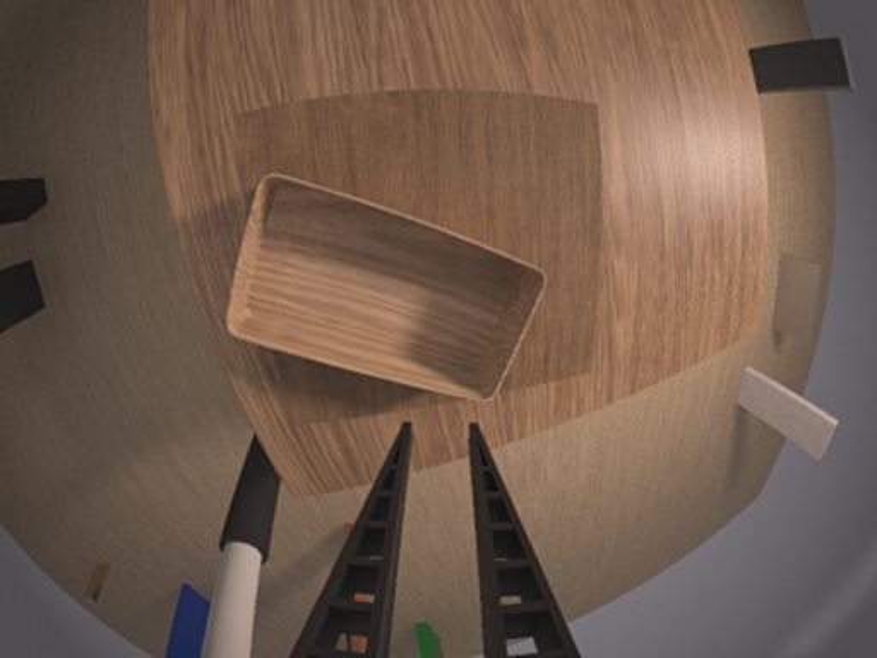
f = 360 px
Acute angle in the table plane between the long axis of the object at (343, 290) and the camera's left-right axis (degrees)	21
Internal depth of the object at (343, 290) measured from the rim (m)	0.065
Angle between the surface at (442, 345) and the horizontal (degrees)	0
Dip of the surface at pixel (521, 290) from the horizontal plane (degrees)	89
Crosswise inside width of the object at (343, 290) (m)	0.150
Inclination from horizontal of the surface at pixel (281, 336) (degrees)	90
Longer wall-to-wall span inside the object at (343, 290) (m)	0.282
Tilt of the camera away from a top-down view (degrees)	24
